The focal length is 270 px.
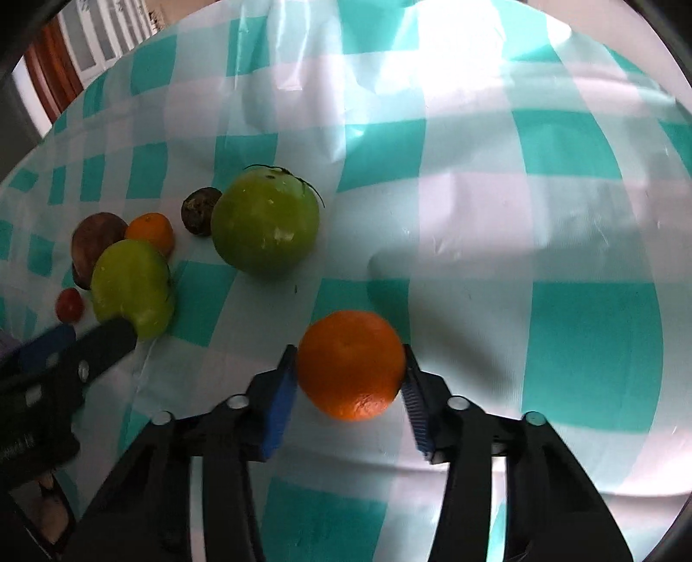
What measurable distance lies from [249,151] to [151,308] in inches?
5.51

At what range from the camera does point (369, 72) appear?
137 millimetres

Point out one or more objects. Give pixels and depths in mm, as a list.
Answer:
- tabletop [476,216]: 111 mm
- orange [350,365]: 94 mm

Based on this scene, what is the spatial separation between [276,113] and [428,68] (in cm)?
11.7

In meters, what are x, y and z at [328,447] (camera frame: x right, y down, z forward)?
(-0.010, 0.077, 0.115)

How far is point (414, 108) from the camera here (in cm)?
14.5

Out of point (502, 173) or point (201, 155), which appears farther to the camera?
point (201, 155)

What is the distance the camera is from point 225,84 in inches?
5.94

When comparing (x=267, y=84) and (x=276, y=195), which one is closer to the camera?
(x=276, y=195)

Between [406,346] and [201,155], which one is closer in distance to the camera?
[406,346]

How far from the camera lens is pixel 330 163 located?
0.173 metres

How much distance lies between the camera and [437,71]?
0.125 metres

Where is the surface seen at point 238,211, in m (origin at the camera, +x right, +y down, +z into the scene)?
(-0.055, -0.040, 0.121)

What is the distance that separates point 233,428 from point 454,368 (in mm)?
92

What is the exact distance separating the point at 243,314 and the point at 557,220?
6.82 inches

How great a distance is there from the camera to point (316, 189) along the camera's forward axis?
173 mm

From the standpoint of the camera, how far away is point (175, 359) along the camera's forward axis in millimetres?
140

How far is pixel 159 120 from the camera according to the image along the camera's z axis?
0.160 metres
